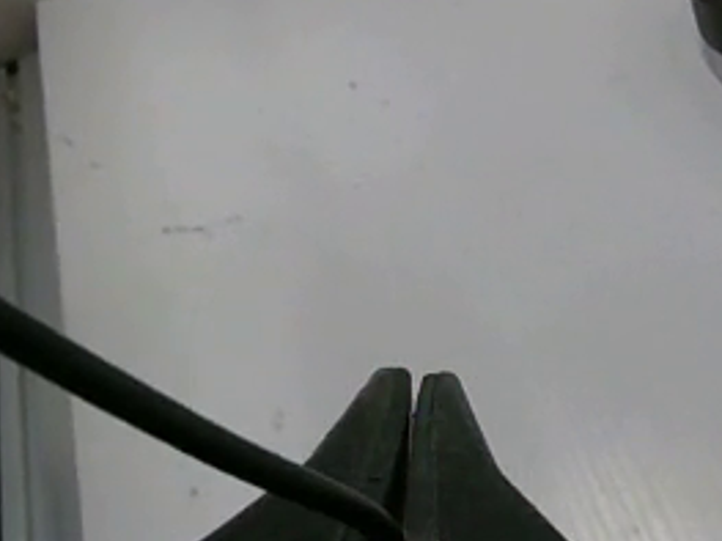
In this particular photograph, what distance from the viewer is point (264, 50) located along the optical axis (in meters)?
0.57

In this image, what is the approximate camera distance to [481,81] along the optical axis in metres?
0.50

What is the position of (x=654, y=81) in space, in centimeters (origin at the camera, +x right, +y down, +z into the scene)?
(12.8, -8.3, 46.0)

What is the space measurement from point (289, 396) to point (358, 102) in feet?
0.54

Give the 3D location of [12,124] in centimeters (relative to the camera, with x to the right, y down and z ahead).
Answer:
(-19.9, -8.4, 63.7)

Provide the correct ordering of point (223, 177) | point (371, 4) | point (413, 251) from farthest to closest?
point (371, 4) → point (223, 177) → point (413, 251)

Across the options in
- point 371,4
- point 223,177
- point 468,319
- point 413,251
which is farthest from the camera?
point 371,4

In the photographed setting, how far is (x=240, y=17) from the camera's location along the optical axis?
0.60 metres

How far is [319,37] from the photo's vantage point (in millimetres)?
563

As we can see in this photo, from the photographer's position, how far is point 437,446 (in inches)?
4.38

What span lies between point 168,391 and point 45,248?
13.7cm

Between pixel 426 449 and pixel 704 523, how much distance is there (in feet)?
0.81

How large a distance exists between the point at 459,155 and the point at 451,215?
0.115ft

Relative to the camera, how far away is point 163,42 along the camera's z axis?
1.997ft

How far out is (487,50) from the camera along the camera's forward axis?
51.1cm

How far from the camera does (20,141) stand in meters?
0.62

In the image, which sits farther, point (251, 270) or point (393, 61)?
point (393, 61)

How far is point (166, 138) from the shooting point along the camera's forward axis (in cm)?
55.1

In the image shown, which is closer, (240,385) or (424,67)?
(240,385)

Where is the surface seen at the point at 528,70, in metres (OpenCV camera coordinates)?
(0.078, -0.093, 0.492)

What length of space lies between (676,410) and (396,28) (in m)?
0.27

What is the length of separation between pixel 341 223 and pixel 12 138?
0.25 meters

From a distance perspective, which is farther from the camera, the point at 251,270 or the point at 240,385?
the point at 251,270
